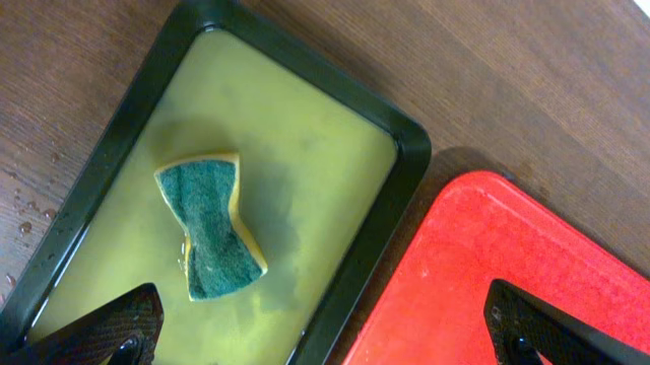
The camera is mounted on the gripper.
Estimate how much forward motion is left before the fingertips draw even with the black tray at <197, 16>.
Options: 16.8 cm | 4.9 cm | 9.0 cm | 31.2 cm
16.8 cm
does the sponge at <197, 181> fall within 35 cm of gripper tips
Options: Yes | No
Yes
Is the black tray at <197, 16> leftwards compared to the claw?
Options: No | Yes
Yes
